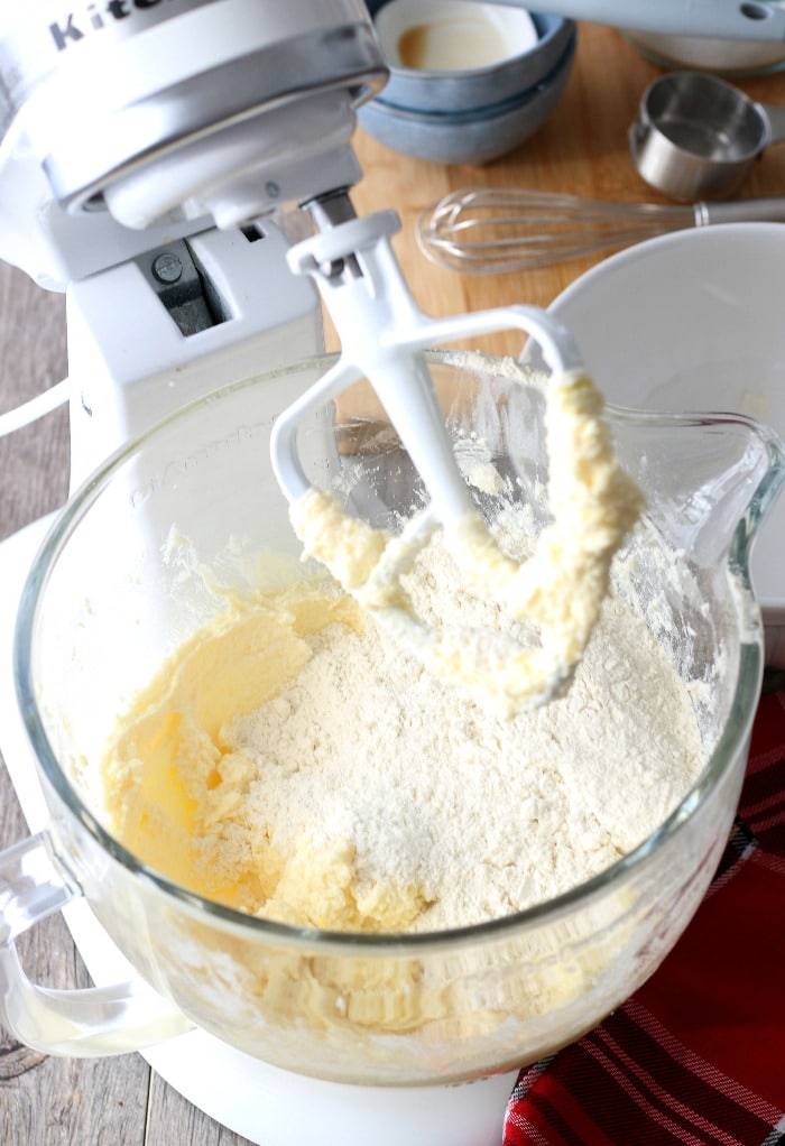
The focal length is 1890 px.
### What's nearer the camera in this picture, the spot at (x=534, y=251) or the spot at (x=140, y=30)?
the spot at (x=140, y=30)

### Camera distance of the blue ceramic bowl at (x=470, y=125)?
116 centimetres

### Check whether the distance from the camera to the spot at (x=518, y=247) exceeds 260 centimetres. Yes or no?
no

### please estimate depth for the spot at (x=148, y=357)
83 centimetres

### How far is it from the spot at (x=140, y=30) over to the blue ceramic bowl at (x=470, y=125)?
52 centimetres

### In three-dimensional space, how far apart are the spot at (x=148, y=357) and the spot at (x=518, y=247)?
41 centimetres

